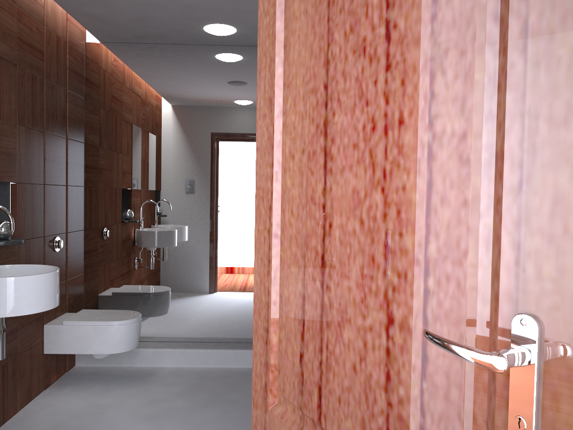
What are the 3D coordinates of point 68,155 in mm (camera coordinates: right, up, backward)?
(-1466, 397, -3339)

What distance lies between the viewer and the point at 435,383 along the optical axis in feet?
1.78

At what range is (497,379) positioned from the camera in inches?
18.3

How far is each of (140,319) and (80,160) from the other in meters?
1.23

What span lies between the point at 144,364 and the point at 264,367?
2863mm

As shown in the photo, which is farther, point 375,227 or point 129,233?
point 129,233

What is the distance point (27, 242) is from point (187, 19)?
1.65 m

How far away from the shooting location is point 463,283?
0.51 m

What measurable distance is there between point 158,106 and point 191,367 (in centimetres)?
190

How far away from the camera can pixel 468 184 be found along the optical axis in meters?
0.50

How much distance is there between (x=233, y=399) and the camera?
9.80 ft

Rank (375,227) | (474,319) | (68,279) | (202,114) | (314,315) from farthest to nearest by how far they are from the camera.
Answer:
(202,114) → (68,279) → (314,315) → (375,227) → (474,319)

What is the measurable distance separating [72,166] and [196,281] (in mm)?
1188

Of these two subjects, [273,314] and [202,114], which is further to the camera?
[202,114]

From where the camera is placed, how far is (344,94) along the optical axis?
0.71m

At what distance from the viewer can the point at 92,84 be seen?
3605 millimetres

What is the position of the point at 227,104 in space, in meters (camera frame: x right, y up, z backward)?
(-0.43, 0.81, -3.63)

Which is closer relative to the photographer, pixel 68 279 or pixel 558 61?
pixel 558 61

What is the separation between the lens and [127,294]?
3668 millimetres

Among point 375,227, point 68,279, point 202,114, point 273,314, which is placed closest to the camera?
point 375,227

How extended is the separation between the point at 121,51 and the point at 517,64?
3.61 meters

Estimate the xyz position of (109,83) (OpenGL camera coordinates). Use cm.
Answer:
(-129, 95, -361)

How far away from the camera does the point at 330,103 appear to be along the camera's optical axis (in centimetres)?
74
